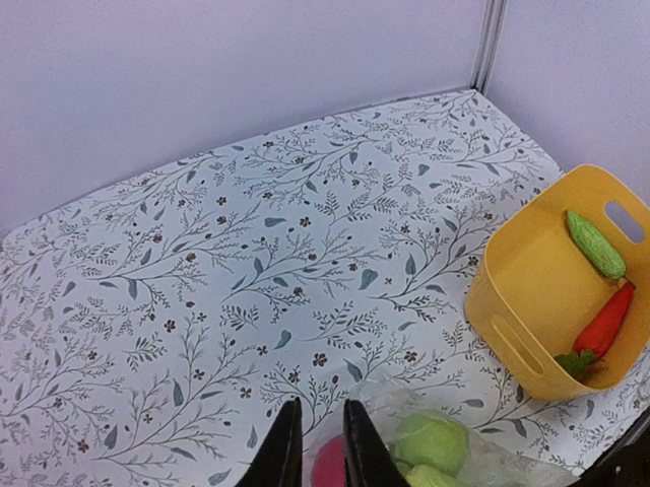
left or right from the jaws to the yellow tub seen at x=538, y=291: Right.
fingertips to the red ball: 27 cm.
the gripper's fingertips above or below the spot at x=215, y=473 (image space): Above.
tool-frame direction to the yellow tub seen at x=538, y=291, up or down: Down.
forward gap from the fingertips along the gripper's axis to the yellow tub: 27 cm.
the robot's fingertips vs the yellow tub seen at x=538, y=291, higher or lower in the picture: Lower.
